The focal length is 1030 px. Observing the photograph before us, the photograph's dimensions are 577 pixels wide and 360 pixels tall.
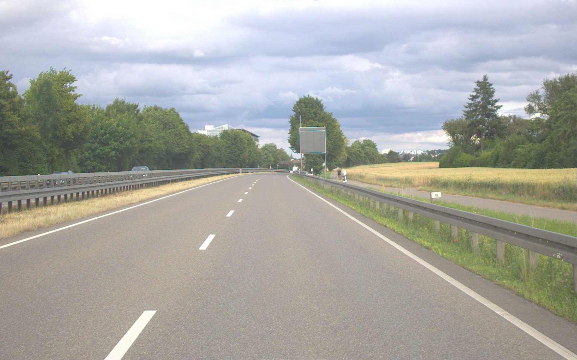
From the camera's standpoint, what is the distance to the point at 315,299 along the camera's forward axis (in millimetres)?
11668

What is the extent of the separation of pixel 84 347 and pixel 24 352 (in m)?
0.53

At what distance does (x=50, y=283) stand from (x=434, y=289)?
4.89m

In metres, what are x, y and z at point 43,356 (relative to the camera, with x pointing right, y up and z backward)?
(-1.93, -1.42, -8.17)

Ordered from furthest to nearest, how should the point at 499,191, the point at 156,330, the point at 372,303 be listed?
the point at 499,191 > the point at 372,303 > the point at 156,330

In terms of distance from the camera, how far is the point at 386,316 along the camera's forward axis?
10.5 meters

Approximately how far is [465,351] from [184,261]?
28.3 feet

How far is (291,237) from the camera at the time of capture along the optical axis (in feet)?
71.2

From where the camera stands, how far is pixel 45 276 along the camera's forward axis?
1399cm

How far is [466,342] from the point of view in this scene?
8.94 metres

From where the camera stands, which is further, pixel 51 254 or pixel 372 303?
pixel 51 254

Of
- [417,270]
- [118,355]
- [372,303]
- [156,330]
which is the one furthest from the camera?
[417,270]

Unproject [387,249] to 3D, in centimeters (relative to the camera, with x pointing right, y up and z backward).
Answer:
(181, -131, -1849)

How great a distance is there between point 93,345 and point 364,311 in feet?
10.3

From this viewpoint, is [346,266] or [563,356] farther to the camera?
[346,266]

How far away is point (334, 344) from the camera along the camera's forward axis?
8776 millimetres

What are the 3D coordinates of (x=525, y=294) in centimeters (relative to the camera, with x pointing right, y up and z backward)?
(279, -138, -1204)

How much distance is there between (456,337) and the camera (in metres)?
9.12

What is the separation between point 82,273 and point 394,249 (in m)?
6.34

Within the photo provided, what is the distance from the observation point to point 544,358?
822 cm

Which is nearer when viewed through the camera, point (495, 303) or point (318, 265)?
point (495, 303)

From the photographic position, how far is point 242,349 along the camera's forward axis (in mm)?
8457

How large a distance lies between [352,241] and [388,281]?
6838 millimetres
